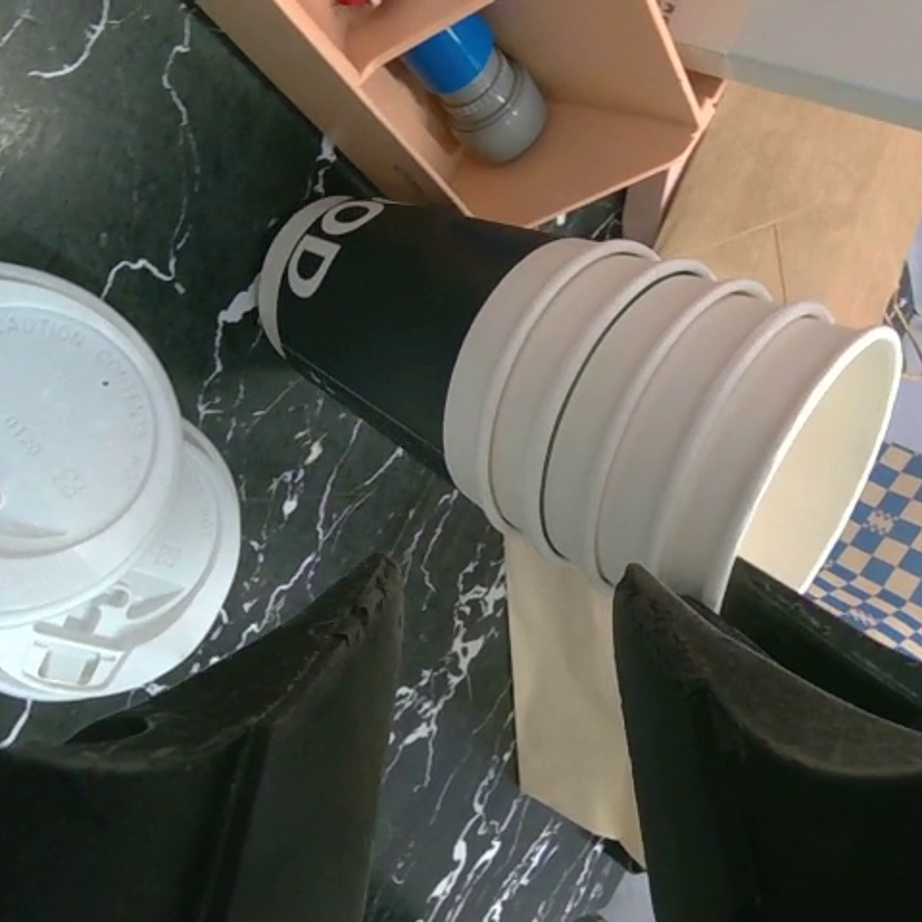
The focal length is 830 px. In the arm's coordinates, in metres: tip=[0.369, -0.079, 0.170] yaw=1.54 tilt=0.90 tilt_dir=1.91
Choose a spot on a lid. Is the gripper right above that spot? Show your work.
Lid: at (110, 644)
Where the gripper would land: (148, 366)
Error right in the picture ≈ -0.034 m
Error up in the picture ≈ -0.071 m
Picture right, in the arm's axes = (cos(yaw), sin(yaw)) = (cos(1.54), sin(1.54)) = (0.031, 1.000)
Picture up, in the arm's axes = (-sin(yaw), cos(yaw)) = (-1.000, 0.031)
Move = error right × picture right + error up × picture up = -0.034 × (0.031, 1.000) + (-0.071) × (-1.000, 0.031) = (0.070, -0.036) m
Goal = tip + move = (0.369, -0.079) + (0.070, -0.036) = (0.439, -0.115) m
Length of the move = √(0.070² + (-0.036)²) = 0.079 m
Lined up (within 0.02 m)? 0.079 ≥ 0.02, so no
